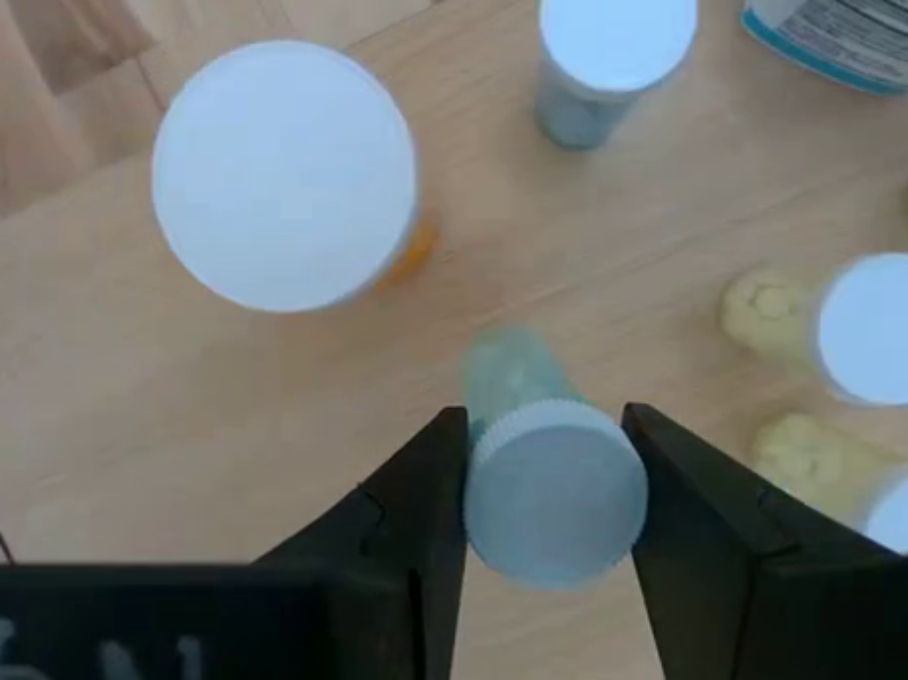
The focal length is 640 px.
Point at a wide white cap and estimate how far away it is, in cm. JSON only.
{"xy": [283, 152], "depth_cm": 10.6}
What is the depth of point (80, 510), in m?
0.18
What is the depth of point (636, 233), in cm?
17.0
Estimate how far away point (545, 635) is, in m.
0.18
